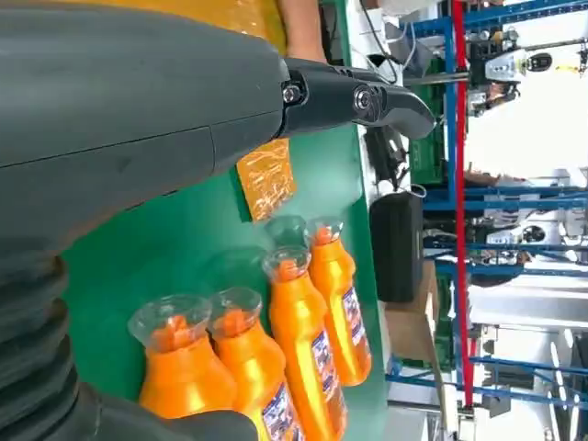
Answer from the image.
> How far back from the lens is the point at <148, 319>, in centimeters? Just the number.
35.2
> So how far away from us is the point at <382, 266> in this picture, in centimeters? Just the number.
99.9
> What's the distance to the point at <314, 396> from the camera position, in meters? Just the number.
0.547
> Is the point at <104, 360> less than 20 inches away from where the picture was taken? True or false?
true
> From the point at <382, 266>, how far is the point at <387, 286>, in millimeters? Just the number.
55
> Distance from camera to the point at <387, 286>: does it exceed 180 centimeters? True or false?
false
